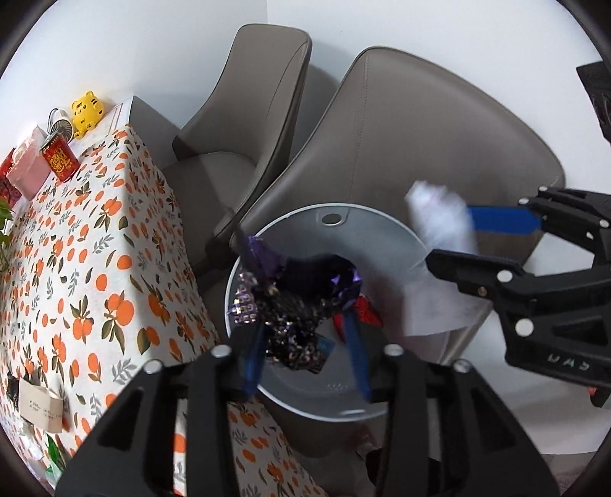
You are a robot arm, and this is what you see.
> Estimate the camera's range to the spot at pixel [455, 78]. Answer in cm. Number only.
21.8
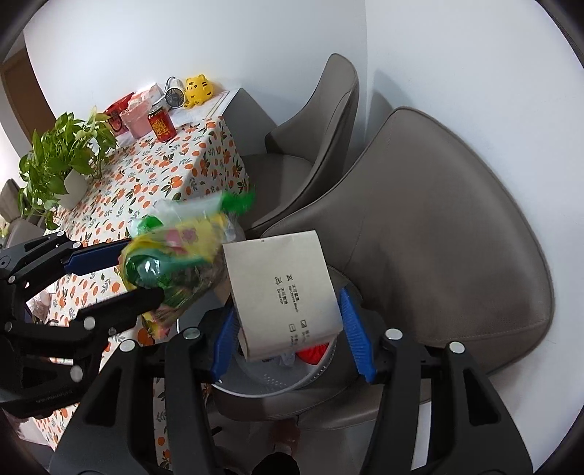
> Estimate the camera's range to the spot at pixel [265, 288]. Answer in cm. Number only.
9.7
